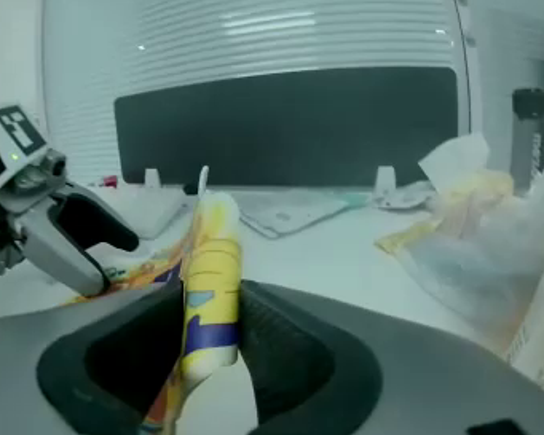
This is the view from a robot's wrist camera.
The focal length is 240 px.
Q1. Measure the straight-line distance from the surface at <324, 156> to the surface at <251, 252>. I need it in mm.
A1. 293 mm

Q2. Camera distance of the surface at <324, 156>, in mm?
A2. 503 mm

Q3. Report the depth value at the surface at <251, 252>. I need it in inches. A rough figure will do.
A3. 12 in

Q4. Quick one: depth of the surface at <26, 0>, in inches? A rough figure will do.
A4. 17 in

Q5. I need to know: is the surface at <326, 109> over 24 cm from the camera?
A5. yes

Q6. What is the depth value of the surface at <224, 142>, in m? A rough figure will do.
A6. 0.51 m

